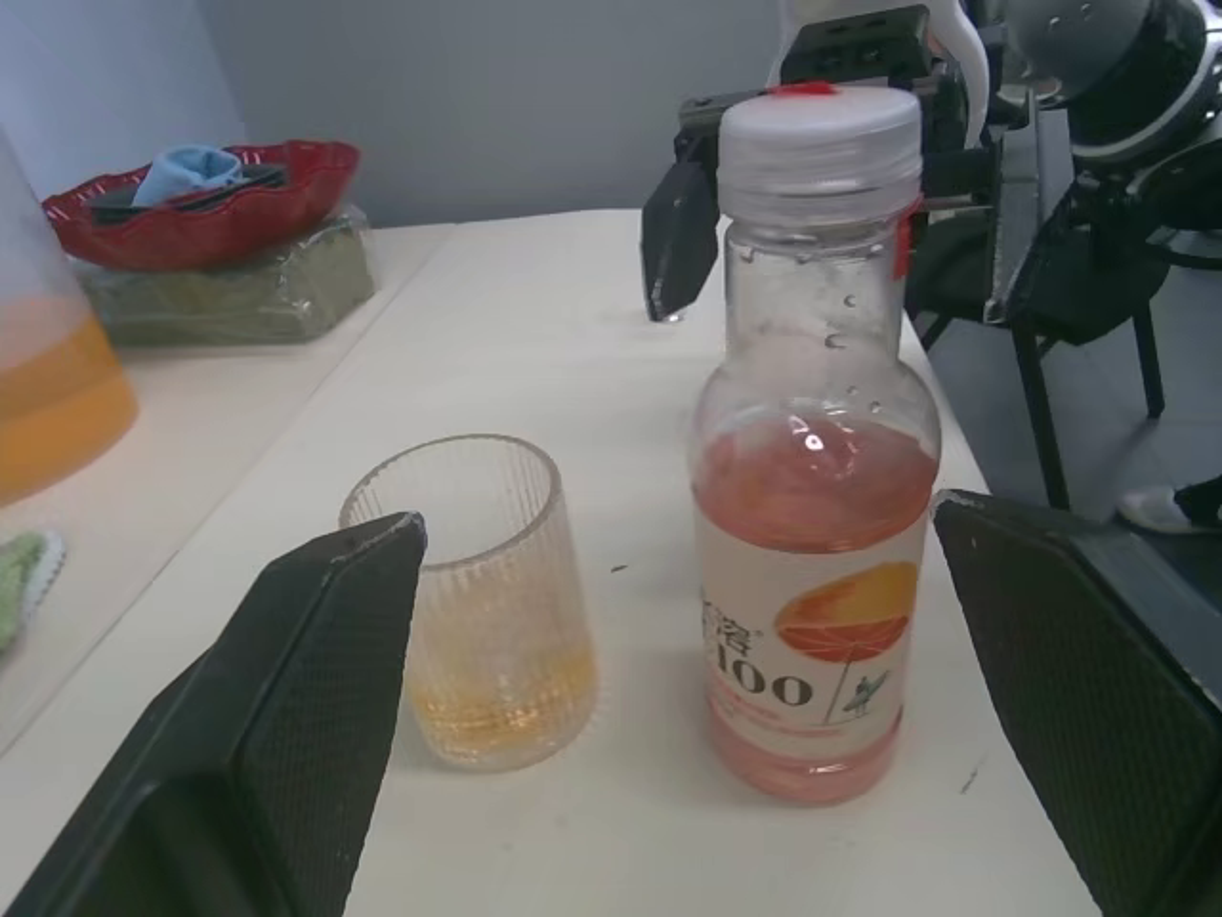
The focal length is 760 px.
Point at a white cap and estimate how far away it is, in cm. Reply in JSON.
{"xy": [816, 153], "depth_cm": 13.6}
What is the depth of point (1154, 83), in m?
0.282
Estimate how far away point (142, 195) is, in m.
0.561
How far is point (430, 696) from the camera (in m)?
0.229
